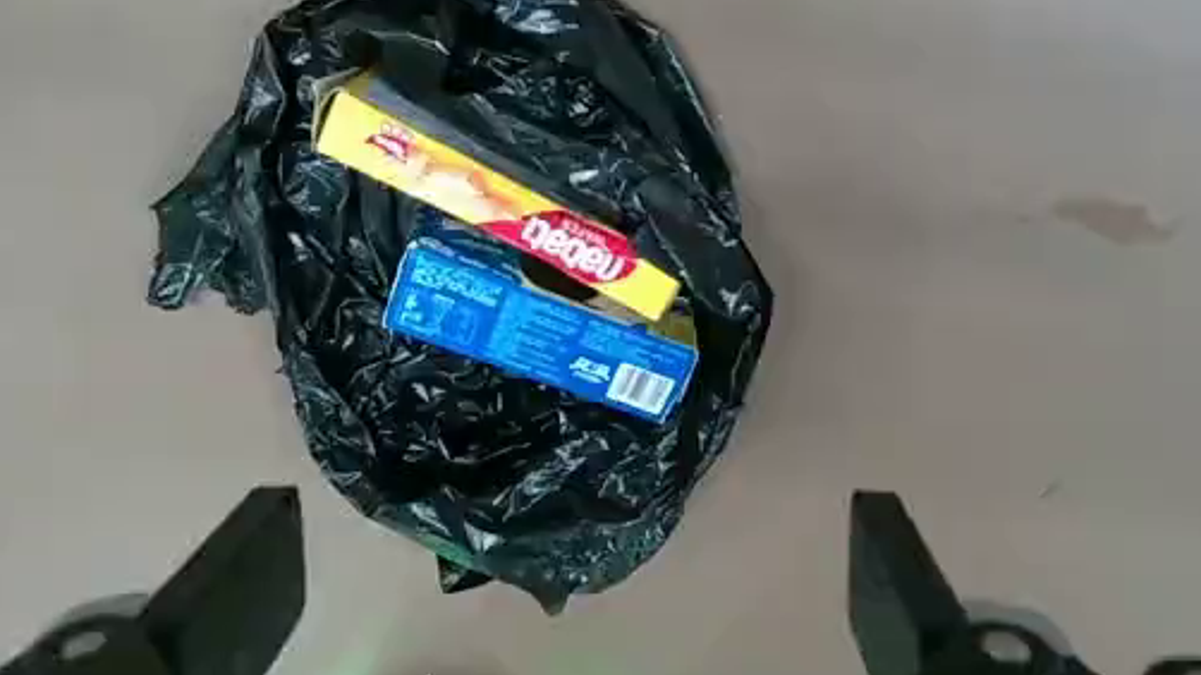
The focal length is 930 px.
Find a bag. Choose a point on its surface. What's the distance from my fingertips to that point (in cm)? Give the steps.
Where the fingertips would meet: pixel (581, 506), depth ≈ 15.6 cm
Bag: pixel (544, 491), depth ≈ 57.0 cm
Forward = object depth − fingertip depth = 57.0 − 15.6 = 41.4 cm
Right of the fingertips ≈ -4.5 cm
Down from the fingertips ≈ 12.6 cm
Straight-line distance = √(forward² + right² + down²) = √(41.4² + (-4.5)² + 12.6²) = 43.5 cm
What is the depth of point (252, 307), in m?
0.58
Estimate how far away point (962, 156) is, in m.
0.57
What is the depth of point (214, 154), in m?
0.53
